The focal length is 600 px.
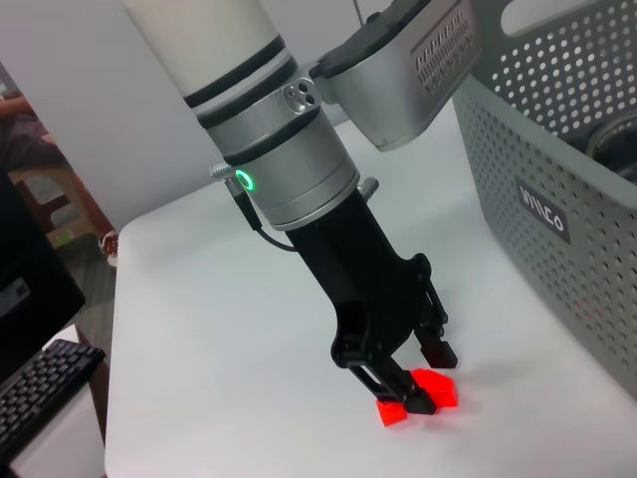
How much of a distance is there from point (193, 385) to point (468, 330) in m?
0.223

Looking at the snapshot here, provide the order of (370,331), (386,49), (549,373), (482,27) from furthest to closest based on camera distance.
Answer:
(482,27) → (549,373) → (370,331) → (386,49)

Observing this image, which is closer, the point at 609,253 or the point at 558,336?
the point at 609,253

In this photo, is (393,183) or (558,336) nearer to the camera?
(558,336)

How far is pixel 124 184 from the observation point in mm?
771

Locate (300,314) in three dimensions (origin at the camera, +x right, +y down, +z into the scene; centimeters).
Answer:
(-2.1, 6.0, 50.8)

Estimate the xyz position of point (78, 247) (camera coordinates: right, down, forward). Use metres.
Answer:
(-1.021, 0.019, 2.516)

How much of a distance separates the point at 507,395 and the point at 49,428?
2.287 ft

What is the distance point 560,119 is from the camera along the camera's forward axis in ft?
1.699

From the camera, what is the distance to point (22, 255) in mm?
778

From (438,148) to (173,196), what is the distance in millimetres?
357

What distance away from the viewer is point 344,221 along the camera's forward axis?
0.308m

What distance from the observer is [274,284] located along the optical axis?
1.815ft

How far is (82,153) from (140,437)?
0.405m

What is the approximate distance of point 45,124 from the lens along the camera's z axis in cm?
71.4

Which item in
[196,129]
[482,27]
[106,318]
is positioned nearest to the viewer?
[482,27]

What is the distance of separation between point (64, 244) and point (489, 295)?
240.8 centimetres

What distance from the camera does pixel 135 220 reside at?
76.3 centimetres

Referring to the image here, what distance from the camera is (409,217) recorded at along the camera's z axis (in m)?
0.555

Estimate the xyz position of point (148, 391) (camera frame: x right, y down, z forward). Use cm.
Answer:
(-14.7, 12.4, 50.6)

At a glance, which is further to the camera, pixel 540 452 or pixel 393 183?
pixel 393 183

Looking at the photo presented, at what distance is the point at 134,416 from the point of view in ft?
1.602

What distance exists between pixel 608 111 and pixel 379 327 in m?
0.328
